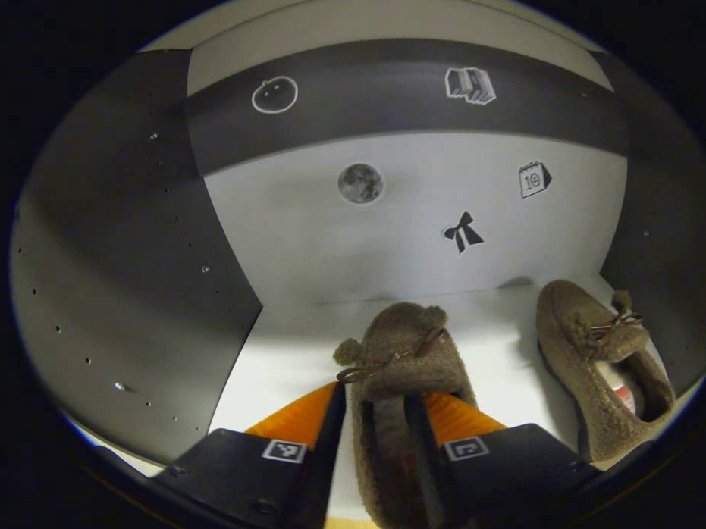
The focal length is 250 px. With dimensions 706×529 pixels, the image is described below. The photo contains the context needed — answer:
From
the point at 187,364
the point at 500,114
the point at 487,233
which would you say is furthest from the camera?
the point at 487,233

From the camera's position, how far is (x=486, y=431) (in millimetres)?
62

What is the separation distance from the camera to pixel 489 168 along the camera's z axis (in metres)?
0.173

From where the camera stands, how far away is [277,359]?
0.750 ft

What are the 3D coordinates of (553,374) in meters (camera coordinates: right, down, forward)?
(0.169, 0.106, 0.131)

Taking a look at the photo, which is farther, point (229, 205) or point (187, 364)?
point (229, 205)

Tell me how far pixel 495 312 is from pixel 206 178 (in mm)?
348

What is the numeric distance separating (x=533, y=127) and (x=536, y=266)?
0.590 ft

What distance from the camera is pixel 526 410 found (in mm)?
122

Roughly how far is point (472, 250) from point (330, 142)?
7.05 inches

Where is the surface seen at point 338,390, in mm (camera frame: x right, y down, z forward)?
(-10, 86, 127)

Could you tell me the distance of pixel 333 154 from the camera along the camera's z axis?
0.184 meters

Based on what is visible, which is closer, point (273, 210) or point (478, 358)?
point (478, 358)

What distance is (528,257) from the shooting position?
0.727 feet

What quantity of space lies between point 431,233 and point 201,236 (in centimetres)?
22.9

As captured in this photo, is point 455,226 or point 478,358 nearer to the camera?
point 478,358

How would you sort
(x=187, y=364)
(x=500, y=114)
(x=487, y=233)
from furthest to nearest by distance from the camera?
(x=487, y=233)
(x=187, y=364)
(x=500, y=114)

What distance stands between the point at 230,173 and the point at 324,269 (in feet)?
0.494

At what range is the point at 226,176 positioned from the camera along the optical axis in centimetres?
20.1

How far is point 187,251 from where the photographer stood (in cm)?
19.1

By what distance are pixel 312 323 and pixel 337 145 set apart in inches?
8.37

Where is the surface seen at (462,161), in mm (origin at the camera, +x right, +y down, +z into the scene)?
(92, -101, 174)

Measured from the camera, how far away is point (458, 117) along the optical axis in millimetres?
149
